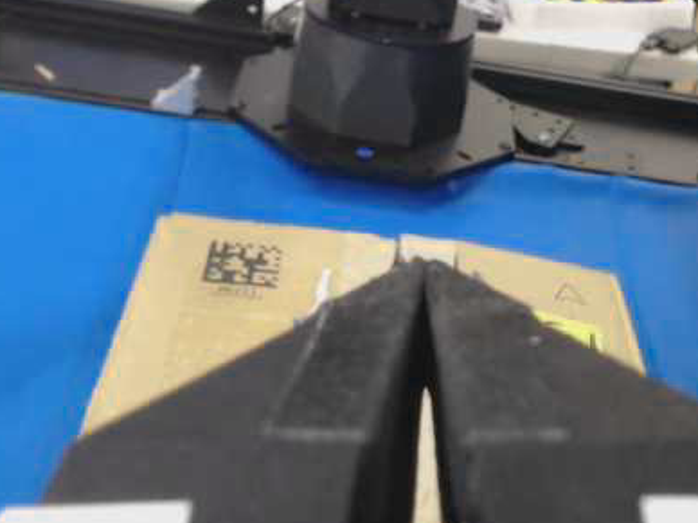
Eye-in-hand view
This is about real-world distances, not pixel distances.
For the log: distance between the point at (630, 439) and the point at (2, 387)? No need to be exact. Write numbers in words.
Fifty-three centimetres
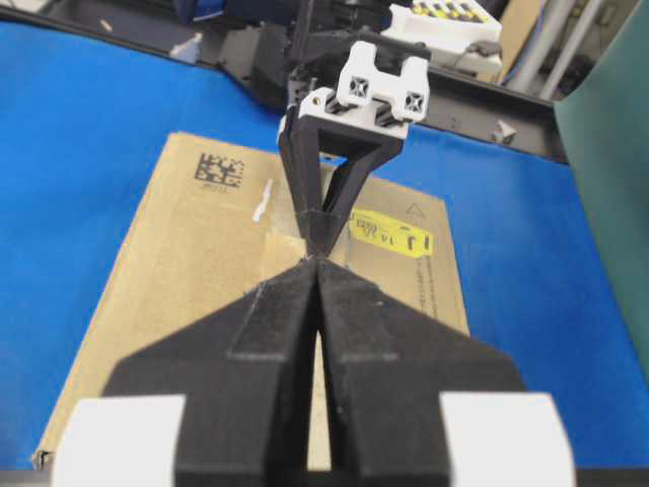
For the log: distance between the point at (283, 139) and the point at (501, 132)? No need to be exact. Write numbers in words.
Fifty-one centimetres
